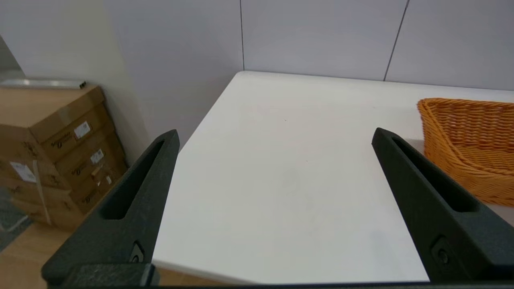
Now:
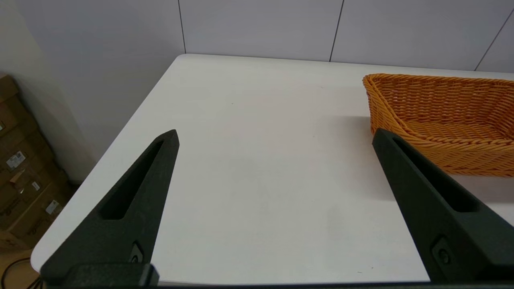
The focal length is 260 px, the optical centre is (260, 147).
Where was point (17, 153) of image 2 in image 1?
[98, 151]
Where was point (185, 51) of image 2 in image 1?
[244, 68]
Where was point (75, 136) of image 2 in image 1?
[143, 139]
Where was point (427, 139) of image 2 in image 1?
[484, 169]
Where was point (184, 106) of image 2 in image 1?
[241, 120]
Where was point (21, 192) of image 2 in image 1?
[98, 184]
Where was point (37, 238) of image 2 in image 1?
hidden
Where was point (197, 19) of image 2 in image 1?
[257, 41]
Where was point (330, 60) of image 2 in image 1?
[384, 79]
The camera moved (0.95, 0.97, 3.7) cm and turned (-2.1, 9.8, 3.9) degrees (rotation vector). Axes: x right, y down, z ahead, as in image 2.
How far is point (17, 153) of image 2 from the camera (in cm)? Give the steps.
In image 1: (98, 151)
Lens distortion: small
Corrected for the turn = (98, 151) rotated by (2.1, -9.8, -3.9) degrees = (29, 156)
Parallax in x = 29 - 17 = 12 px
Pixels from centre = 29 - 260 = -231 px
Depth = (focal length * move right - pixels from centre * move ahead) / parallax = (260 * 0.95 - (-231) * 3.7) / 12 = (247 - (-854.7)) / 12 = 1101.7 / 12 = 91.8 cm
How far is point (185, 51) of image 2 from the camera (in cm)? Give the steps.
In image 1: (244, 68)
Lens distortion: small
Corrected for the turn = (244, 68) rotated by (2.1, -9.8, -3.9) degrees = (192, 58)
Parallax in x = 192 - 185 = 7 px, too small to triangulate
Estimated depth ≈ 71.8 cm
